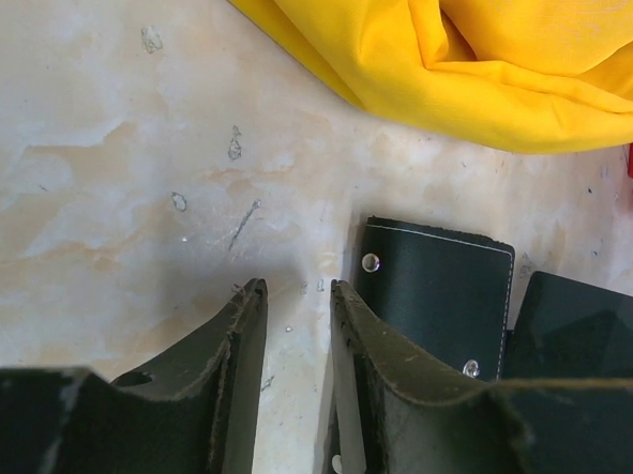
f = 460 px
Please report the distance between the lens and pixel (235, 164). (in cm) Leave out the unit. 14.5
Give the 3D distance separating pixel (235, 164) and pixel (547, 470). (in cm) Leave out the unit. 12.8
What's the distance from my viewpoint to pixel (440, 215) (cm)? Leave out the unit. 19.2
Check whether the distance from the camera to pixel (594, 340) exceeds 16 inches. no
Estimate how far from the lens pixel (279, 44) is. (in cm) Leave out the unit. 14.8
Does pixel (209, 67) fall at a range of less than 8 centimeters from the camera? no
